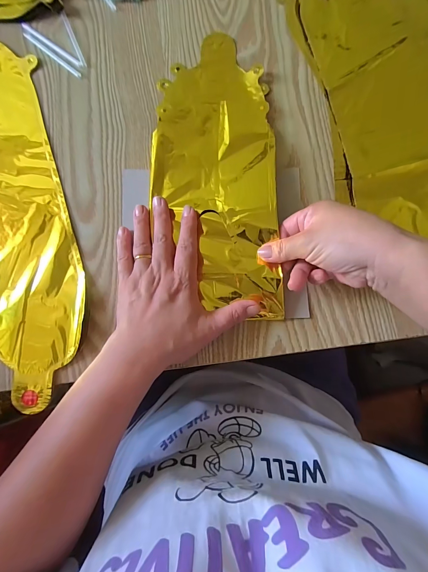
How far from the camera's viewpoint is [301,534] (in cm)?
17.4

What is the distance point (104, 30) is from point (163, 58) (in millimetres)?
80

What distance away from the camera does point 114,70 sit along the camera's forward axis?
1.072 ft

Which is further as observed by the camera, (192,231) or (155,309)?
(192,231)

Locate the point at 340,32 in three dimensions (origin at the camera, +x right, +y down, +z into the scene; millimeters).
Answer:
(149, -299, 334)

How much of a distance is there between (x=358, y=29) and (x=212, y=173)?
252 millimetres

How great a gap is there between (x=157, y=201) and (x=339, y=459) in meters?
0.325

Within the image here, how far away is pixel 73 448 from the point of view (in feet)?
0.713

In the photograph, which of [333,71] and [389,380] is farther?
[389,380]

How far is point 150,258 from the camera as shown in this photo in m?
0.281

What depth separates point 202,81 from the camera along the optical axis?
0.323 metres

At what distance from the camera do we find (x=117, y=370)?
23.2 cm

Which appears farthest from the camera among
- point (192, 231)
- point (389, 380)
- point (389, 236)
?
point (389, 380)

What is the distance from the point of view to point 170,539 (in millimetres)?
182

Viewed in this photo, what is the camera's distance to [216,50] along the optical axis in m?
0.330

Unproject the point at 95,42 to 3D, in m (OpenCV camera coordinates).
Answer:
(-0.140, -0.286, 0.331)

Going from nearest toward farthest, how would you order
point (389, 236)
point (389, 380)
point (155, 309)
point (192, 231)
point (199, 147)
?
1. point (389, 236)
2. point (155, 309)
3. point (192, 231)
4. point (199, 147)
5. point (389, 380)

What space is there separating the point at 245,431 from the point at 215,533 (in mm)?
150

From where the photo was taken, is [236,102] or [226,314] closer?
[226,314]

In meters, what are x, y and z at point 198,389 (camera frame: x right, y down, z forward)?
(-0.022, 0.148, 0.405)

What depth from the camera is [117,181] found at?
0.310 meters

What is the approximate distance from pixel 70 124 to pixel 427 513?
0.504 metres

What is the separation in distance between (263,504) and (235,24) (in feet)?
1.578
